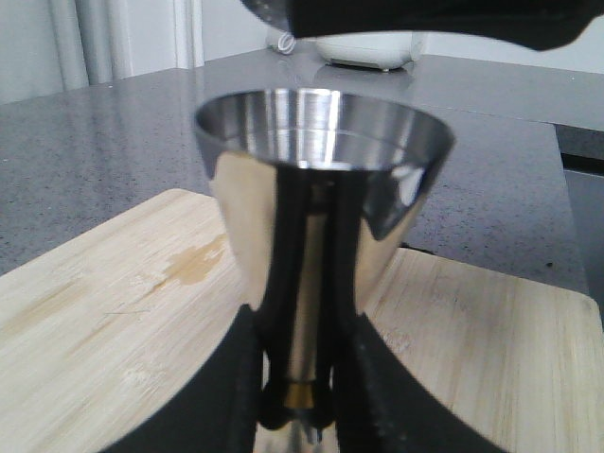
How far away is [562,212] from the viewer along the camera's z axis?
0.39 metres

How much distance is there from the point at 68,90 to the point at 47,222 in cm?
40.2

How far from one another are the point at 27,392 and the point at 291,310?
0.471ft

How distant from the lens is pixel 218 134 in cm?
10.2

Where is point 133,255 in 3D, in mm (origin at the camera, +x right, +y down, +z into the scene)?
(-93, 16, 260)

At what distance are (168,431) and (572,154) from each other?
69.2 cm

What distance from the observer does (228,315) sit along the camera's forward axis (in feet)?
0.72

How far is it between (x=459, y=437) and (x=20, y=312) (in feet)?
0.69

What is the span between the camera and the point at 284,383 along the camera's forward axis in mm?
81

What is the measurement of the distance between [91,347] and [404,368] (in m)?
0.16

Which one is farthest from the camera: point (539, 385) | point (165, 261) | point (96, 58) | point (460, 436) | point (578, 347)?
point (96, 58)

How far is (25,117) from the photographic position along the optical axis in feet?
1.73

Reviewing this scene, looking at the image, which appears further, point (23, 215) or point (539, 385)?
point (23, 215)

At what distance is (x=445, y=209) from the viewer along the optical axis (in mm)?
378

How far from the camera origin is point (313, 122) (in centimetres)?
11.7

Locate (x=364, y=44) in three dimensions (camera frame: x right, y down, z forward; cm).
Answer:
(12.0, -34.7, 88.0)

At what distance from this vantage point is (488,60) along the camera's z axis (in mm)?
1110

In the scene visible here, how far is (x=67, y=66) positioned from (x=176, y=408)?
0.69 meters

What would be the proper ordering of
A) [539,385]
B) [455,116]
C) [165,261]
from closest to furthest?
[539,385], [165,261], [455,116]

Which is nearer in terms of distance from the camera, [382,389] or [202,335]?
[382,389]

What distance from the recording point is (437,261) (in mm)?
272

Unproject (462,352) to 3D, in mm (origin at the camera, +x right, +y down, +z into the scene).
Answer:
(70, 55, 208)

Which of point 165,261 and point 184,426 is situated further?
point 165,261
